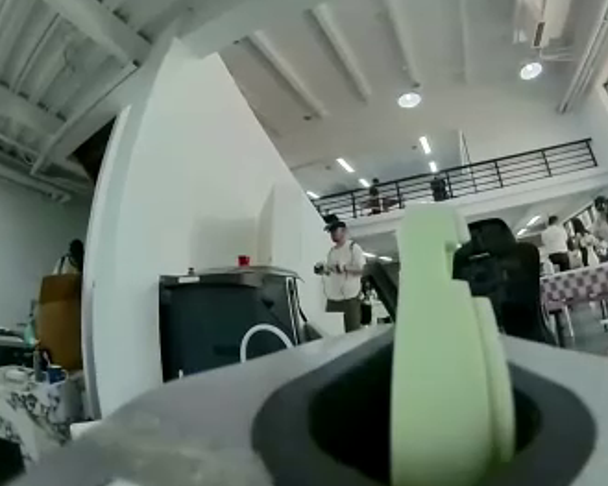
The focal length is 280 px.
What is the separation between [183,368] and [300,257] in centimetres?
129.1

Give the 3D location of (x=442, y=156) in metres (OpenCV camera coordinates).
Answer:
(3.081, -1.942, 5.543)

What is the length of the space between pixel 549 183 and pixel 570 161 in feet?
2.757

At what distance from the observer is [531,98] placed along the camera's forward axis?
14.082ft

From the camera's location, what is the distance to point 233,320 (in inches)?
49.12

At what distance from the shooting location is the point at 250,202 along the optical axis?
3.186m

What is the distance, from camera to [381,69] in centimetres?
524.4

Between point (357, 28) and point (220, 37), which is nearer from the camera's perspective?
point (220, 37)

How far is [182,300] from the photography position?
1337 millimetres

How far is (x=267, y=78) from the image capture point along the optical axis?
5.644 metres

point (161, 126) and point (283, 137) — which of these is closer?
point (161, 126)

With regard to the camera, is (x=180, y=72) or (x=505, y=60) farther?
(x=505, y=60)

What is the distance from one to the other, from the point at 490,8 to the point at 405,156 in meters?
3.743

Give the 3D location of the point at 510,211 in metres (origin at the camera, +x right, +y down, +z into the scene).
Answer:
(4.369, -0.527, 4.840)

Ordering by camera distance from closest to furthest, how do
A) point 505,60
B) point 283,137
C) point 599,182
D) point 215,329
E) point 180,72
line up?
point 215,329, point 180,72, point 599,182, point 505,60, point 283,137

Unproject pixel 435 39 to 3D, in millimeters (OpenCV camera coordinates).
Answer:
(2371, -4062, 4150)

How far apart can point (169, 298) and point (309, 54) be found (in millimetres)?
5596

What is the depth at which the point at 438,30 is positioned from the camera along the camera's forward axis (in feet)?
12.828

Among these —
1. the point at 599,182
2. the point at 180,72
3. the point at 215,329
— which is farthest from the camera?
the point at 599,182

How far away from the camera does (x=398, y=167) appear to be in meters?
6.156

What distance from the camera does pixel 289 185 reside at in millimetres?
2553

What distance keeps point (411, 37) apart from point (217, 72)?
156.79 inches

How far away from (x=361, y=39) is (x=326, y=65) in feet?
3.349
